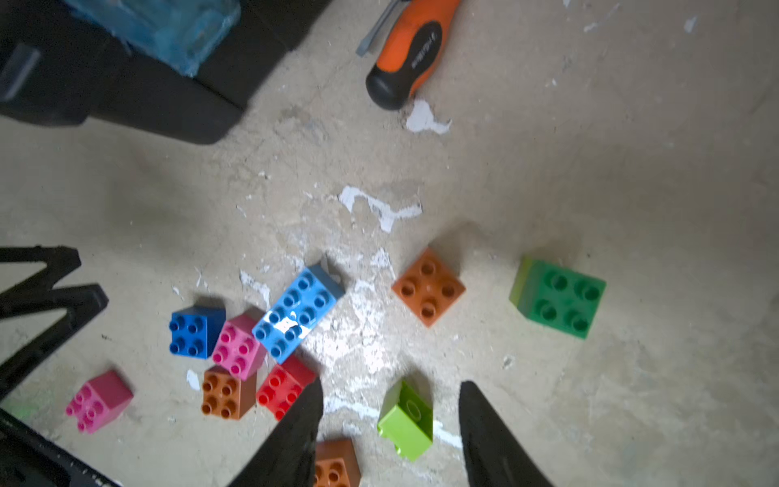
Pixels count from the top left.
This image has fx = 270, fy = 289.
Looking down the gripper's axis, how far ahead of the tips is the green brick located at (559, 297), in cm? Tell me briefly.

About 5.8 centimetres, forward only.

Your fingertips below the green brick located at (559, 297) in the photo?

Yes.

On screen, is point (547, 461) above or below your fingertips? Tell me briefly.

In the image, point (547, 461) is below the fingertips.

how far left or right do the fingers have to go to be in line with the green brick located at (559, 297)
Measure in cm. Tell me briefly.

I'd say 9.2 centimetres to the right.

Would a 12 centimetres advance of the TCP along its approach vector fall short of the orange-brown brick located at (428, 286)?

No.

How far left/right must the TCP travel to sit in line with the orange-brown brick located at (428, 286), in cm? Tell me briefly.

2.2 centimetres to the right, approximately.

